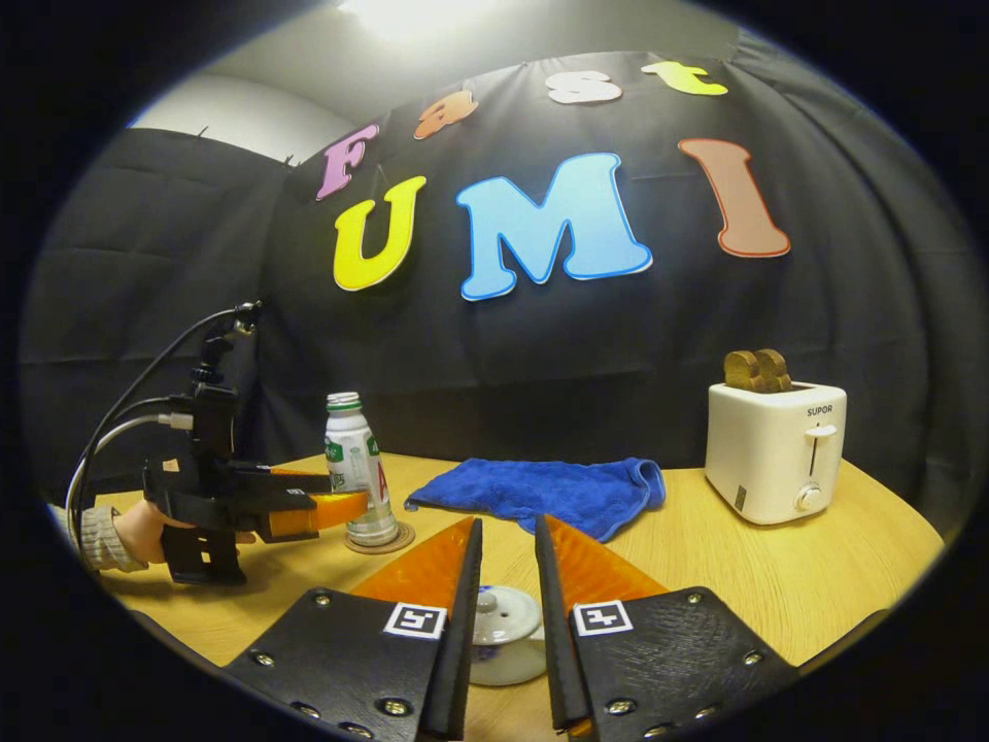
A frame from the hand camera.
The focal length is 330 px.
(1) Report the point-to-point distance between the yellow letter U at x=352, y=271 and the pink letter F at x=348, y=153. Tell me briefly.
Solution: About 58.7 cm apart.
